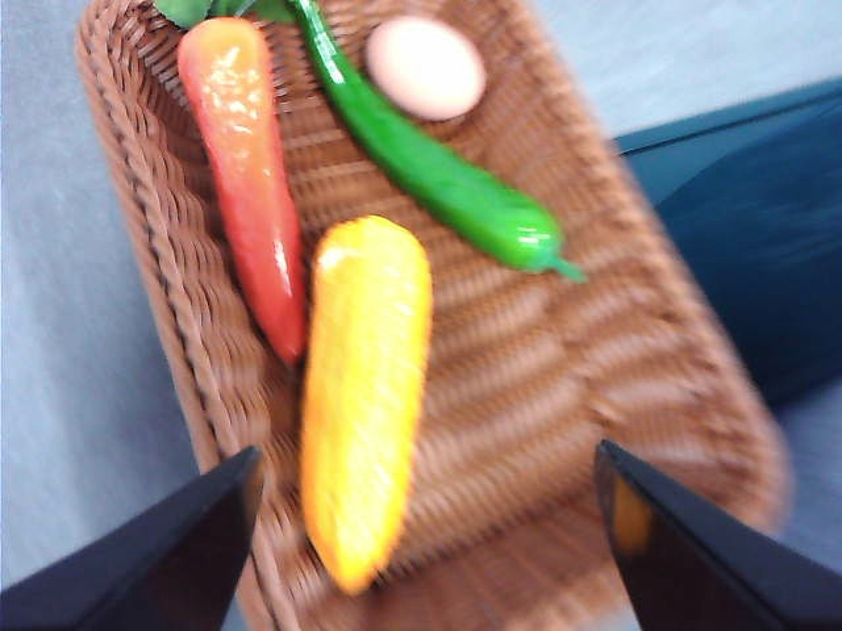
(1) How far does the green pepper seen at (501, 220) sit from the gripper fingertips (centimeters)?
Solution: 16.4
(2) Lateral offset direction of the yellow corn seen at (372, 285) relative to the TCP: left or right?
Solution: left
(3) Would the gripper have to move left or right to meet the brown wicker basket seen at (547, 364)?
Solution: right
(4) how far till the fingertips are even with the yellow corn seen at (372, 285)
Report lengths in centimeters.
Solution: 11.5
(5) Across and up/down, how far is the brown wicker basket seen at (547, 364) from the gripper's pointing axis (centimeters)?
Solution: 5.5 right, 5.0 down
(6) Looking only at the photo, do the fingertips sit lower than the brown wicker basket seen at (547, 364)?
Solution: yes
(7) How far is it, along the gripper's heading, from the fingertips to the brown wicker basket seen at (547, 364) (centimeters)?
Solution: 15.2
